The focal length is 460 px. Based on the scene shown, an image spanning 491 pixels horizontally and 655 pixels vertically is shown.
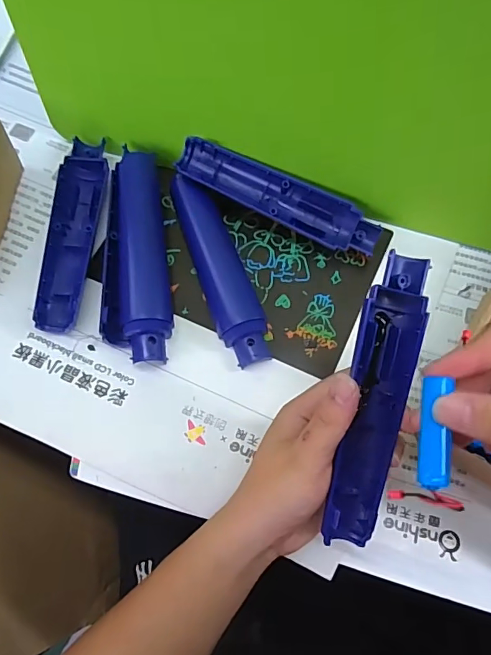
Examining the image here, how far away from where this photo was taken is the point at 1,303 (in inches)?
14.49

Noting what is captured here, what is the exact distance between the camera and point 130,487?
321 mm

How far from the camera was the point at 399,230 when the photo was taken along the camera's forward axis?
0.40 metres

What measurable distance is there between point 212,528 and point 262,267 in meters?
0.20

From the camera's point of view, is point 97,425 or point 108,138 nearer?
point 97,425

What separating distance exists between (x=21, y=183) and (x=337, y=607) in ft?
1.50

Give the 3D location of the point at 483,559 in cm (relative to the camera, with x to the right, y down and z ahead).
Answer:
(16.1, 15.7, 29.7)

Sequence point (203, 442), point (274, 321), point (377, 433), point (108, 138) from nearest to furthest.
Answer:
1. point (377, 433)
2. point (203, 442)
3. point (274, 321)
4. point (108, 138)

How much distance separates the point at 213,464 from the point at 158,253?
0.17m

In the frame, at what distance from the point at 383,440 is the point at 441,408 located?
6.9cm

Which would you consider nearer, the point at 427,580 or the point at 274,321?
the point at 427,580

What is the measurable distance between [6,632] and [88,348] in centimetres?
28.7

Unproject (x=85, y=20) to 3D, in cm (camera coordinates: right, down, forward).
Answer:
(-11.4, -21.7, 35.6)

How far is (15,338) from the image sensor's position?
0.35 metres

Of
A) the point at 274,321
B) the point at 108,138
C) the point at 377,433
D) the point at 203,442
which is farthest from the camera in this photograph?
the point at 108,138

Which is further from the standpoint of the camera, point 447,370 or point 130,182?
point 130,182

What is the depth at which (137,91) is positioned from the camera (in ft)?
1.31

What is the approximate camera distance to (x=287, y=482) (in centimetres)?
25.5

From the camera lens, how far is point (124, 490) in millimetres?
321

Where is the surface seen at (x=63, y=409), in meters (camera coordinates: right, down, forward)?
(-0.131, 0.061, 0.335)

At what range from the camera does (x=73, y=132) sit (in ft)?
1.34

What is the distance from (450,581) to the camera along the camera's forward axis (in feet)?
0.96

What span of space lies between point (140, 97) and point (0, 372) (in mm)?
246
